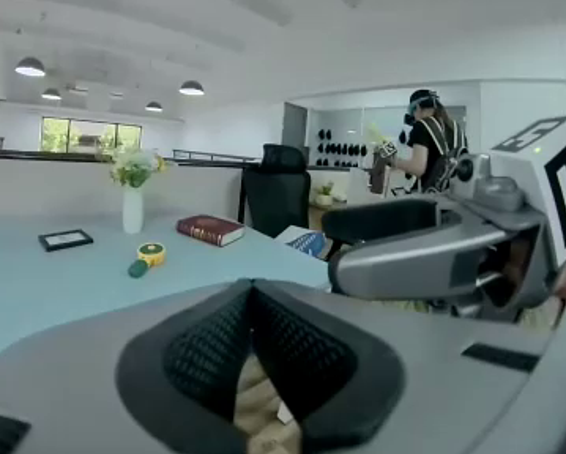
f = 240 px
Is the fan at pixel column 148, row 256 more than 1000 mm from where the picture was taken? Answer: no
Not the pixel distance, the real one: how far is pixel column 160, row 241 from the fan at pixel column 148, row 256? Answer in a sentence. Answer: Measured point to point, pixel column 160, row 241 and the fan at pixel column 148, row 256 are 188 mm apart.
If I drew a straight line from pixel column 290, row 126 to pixel column 237, row 191, how long would it be? Answer in a sentence. Answer: As the crow flies, pixel column 290, row 126 to pixel column 237, row 191 is 4052 mm.
Guess how far pixel column 442, row 245 is from the lens. Answer in a sentence. Answer: The range from the camera to pixel column 442, row 245 is 115 mm.
How far does the camera sit from pixel column 73, row 207? Answer in a sentence. Answer: From the lens, pixel column 73, row 207 is about 780 mm away.
In this image, which is closer: pixel column 311, row 238 or pixel column 290, row 126? Answer in a sentence. Answer: In the comparison between pixel column 311, row 238 and pixel column 290, row 126, the closer to the camera is pixel column 311, row 238.
Depth reading at pixel column 115, row 19? Answer in a sentence. Answer: Pixel column 115, row 19 has a depth from the camera of 2628 mm.
